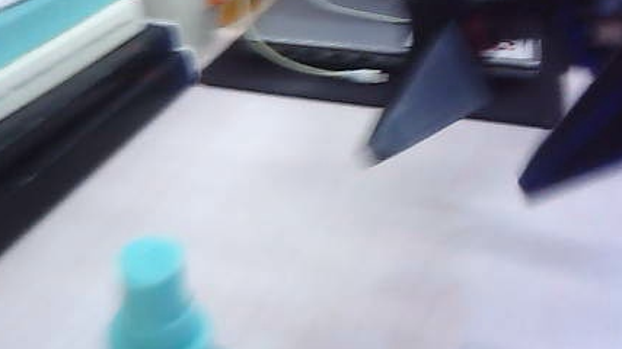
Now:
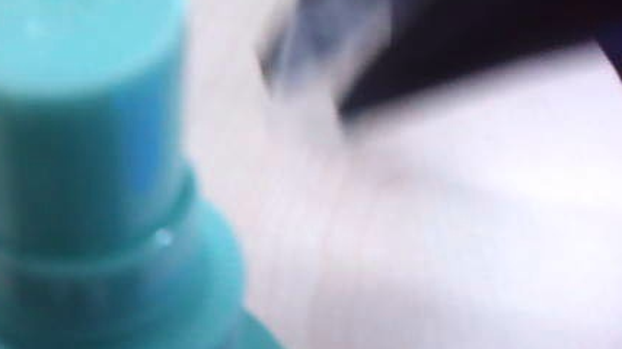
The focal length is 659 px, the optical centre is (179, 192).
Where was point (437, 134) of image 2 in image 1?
[491, 250]
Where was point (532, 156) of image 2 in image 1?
[568, 266]
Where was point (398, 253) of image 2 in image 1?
[444, 338]
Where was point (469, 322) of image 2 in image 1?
out of view
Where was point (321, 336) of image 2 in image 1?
out of view
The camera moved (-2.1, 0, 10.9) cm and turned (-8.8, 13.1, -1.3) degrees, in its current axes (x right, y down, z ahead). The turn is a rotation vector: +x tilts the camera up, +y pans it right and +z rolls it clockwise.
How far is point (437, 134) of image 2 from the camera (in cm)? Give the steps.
In image 1: (491, 250)
Lens distortion: small
Corrected for the turn = (491, 250) rotated by (8.8, -13.1, 1.3) degrees = (321, 153)
Disparity in x = 321 − 437 = -116 px
Pixels from centre = 321 − 179 = 142 px
Depth = (focal length × move right − pixels from centre × move ahead) ÷ disparity = (659 × (-2.1) − 142 × 10.9) ÷ (-116) = (-1383.9 − 1547.8) ÷ (-116) = -2931.7 ÷ (-116) = 25.3 cm
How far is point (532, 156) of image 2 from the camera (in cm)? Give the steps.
In image 1: (568, 266)
Lens distortion: small
Corrected for the turn = (568, 266) rotated by (8.8, -13.1, 1.3) degrees = (384, 168)
Disparity in x = 384 − 532 = -148 px
Pixels from centre = 384 − 179 = 205 px
Depth = (focal length × move right − pixels from centre × move ahead) ÷ disparity = (659 × (-2.1) − 205 × 10.9) ÷ (-148) = (-1383.9 − 2234.5) ÷ (-148) = -3618.4 ÷ (-148) = 24.4 cm
